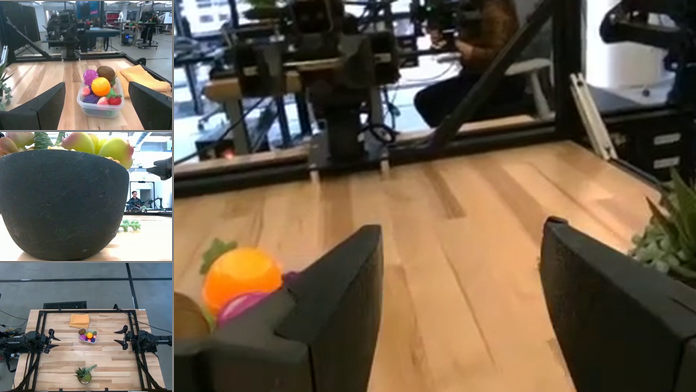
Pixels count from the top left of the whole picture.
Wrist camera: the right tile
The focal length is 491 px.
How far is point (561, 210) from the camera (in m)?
0.555
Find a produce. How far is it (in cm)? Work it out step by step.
Location: (234, 281)
Opposite edges: (205, 282), (268, 255)
Apparent span = sqrt((268 - 205)^2 + (282 - 255)^2) = 69 px
Real span: about 4.5 cm
Depth = focal length * real span / apparent span = 491 * 4.5 / 69 = 32.0 cm
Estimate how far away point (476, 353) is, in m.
0.353
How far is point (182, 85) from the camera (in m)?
3.946
